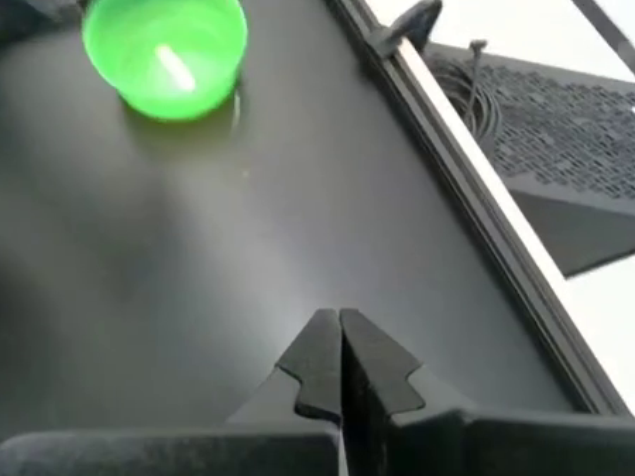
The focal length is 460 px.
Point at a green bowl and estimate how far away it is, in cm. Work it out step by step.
Pixel: (164, 40)
Endpoints: (91, 57), (242, 57)
Span in pixels = 242 − 91 = 151 px
Physical span ≈ 11.4 cm
Distance = focal length × physical span / span in pixels = 460 × 11.4 / 151 = 34.7 cm
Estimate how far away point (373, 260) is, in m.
0.341
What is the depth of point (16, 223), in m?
0.336
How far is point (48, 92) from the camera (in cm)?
37.7
